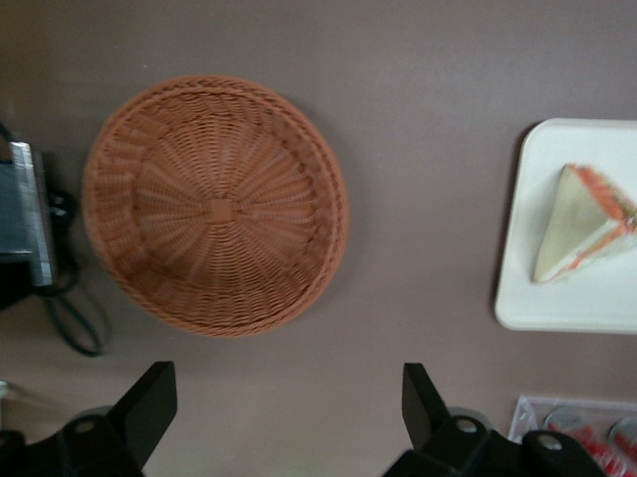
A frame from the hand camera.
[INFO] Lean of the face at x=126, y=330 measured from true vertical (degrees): 90
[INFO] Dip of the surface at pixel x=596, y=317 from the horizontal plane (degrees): 1
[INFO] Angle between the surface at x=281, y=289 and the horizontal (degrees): 56
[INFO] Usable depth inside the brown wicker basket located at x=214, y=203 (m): 0.05
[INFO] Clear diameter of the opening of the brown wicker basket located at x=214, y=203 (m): 0.28
